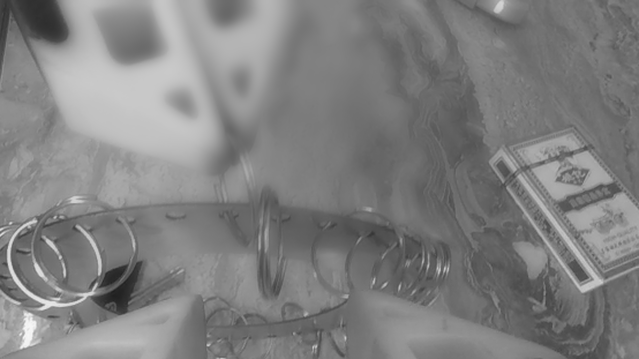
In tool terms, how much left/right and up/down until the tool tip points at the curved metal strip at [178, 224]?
Move the gripper 22 mm left and 13 mm up.
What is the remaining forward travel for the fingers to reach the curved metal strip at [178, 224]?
14 mm or so.
